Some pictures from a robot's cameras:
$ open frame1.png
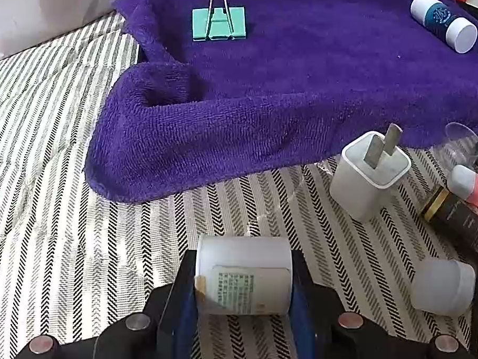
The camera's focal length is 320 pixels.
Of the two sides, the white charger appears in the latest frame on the right.
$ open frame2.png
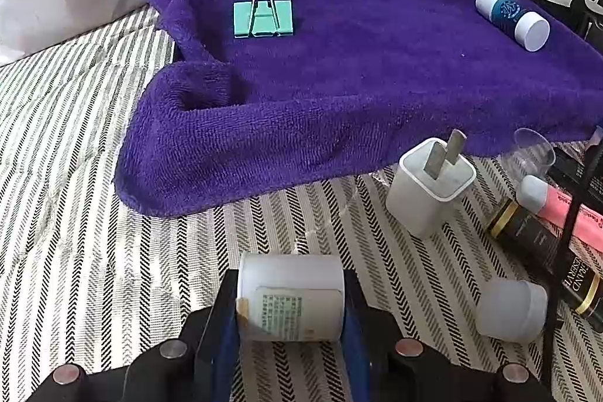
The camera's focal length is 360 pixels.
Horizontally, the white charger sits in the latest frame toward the right.
